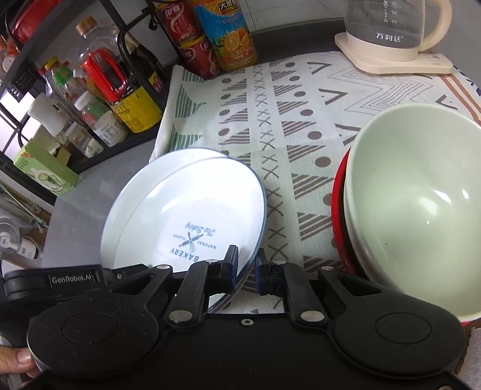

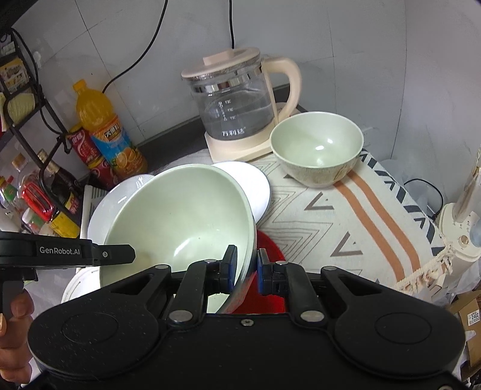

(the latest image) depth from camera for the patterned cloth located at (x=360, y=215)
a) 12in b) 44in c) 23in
a
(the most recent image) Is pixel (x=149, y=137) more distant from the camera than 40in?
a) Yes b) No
b
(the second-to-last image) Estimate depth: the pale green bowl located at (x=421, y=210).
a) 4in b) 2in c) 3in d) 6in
d
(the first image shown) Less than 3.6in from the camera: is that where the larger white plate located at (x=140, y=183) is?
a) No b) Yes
a
